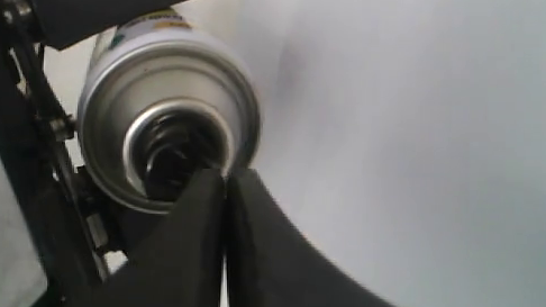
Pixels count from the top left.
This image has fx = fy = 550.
[request] tool tip to the spray can at (162, 69), distance please
[reply] about 60 mm
